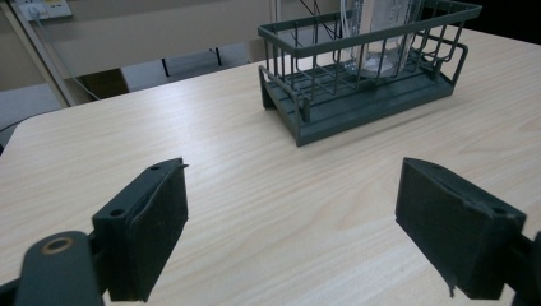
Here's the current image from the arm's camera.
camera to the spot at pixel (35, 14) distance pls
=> About 1.195 m
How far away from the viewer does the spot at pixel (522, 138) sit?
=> About 0.298 m
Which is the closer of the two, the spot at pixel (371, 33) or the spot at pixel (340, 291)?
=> The spot at pixel (340, 291)
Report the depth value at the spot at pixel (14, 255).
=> About 0.216 m
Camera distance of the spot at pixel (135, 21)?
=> About 1.393 m
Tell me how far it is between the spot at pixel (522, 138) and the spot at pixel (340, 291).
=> About 0.277 m
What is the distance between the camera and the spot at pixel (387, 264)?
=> About 0.195 m
